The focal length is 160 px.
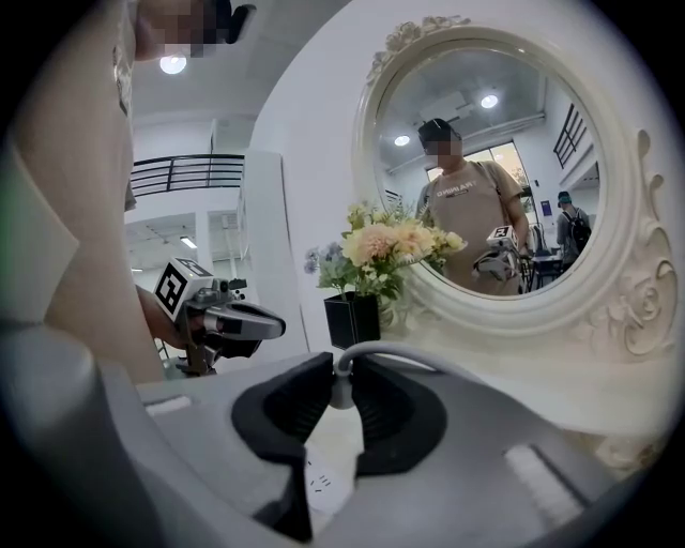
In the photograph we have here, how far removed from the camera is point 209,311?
0.545ft

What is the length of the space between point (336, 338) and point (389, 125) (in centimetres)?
57.0

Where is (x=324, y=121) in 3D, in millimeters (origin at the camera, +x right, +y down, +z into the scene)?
(-78, -635, 534)

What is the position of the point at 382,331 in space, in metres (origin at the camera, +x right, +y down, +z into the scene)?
(0.097, 0.148, 0.380)

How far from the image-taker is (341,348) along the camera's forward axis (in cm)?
35.2

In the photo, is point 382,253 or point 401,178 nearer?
point 382,253

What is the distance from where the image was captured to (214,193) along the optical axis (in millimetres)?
2355

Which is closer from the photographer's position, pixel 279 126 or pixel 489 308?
pixel 489 308

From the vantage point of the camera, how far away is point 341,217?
1.783ft

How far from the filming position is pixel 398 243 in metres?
0.22

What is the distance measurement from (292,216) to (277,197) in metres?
0.22

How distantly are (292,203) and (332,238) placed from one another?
48.5 cm

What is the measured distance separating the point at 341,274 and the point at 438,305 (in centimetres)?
24.2

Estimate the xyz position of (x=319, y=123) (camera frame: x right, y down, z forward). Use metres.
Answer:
(-0.107, -0.663, 0.568)

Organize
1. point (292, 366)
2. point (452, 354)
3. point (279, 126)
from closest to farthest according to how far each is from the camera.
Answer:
point (292, 366) → point (452, 354) → point (279, 126)

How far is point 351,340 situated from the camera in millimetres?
326

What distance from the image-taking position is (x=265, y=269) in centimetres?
93.2

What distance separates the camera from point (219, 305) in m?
0.19

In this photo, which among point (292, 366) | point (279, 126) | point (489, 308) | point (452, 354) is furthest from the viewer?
point (279, 126)

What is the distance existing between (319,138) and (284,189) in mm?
529

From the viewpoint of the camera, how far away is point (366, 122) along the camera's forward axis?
33.0 centimetres

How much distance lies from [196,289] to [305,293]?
768 millimetres

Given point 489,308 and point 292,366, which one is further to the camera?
point 489,308
